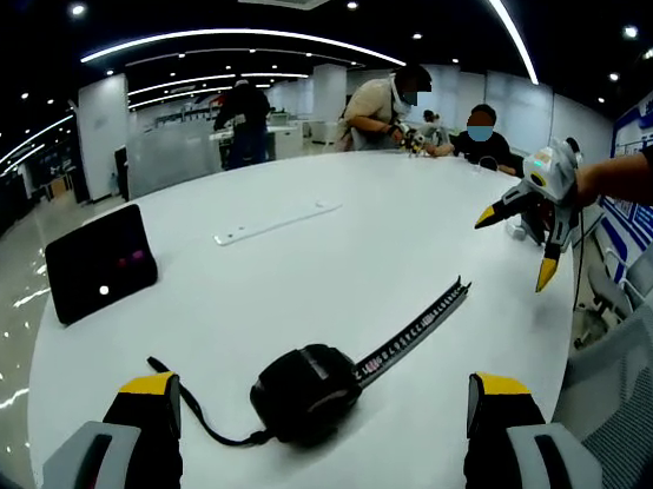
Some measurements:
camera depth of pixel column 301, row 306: 33 cm
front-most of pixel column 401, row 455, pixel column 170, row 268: pixel column 401, row 455
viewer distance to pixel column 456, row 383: 22 cm
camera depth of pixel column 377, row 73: 530 cm
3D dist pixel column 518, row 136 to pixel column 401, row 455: 593 cm
